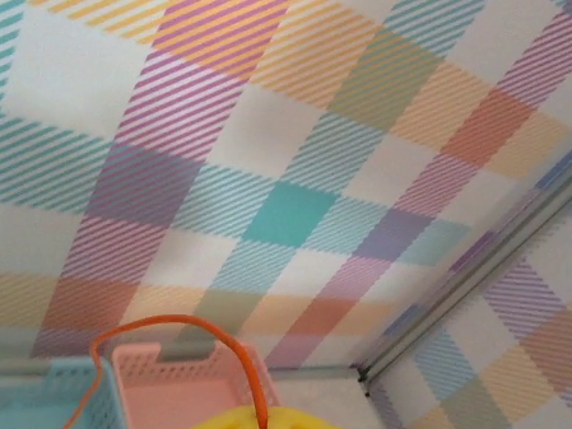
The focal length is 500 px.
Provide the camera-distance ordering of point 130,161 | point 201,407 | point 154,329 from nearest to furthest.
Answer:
point 130,161, point 154,329, point 201,407

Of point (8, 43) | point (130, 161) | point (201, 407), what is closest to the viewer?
point (8, 43)

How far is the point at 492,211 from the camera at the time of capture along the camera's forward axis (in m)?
0.725

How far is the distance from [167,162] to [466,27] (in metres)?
0.301

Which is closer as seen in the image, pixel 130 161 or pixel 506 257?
pixel 130 161

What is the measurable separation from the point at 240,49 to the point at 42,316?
35.9 centimetres

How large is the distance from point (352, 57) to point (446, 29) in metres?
0.094

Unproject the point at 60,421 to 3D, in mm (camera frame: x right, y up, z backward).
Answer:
(-259, -238, -545)

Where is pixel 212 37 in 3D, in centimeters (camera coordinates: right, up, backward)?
(-5.7, 13.6, -39.1)

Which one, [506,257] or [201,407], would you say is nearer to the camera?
[201,407]

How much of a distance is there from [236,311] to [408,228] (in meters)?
0.254

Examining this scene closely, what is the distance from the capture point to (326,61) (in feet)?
1.461

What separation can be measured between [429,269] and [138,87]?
1.777 ft

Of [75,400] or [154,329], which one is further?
[154,329]

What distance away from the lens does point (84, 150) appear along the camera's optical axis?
0.415m

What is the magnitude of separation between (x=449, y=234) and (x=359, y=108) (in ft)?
1.012

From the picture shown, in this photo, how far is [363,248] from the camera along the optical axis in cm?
66.9

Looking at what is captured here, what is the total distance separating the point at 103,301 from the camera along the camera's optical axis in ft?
1.805

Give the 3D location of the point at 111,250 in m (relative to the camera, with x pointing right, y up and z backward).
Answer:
(-0.179, -0.037, -0.502)

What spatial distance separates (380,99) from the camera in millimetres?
499

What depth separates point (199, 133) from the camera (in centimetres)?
44.6

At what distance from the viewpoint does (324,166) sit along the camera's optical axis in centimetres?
53.3

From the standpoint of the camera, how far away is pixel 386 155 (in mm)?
558
